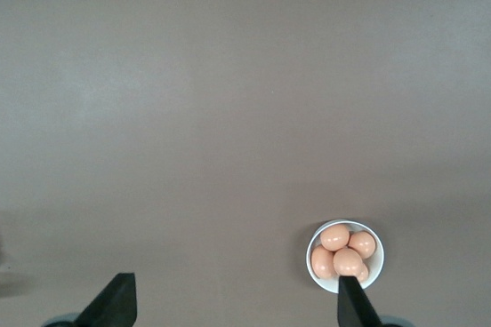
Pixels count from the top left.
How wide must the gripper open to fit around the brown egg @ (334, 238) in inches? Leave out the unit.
1.8
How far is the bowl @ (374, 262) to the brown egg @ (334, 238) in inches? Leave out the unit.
3.1
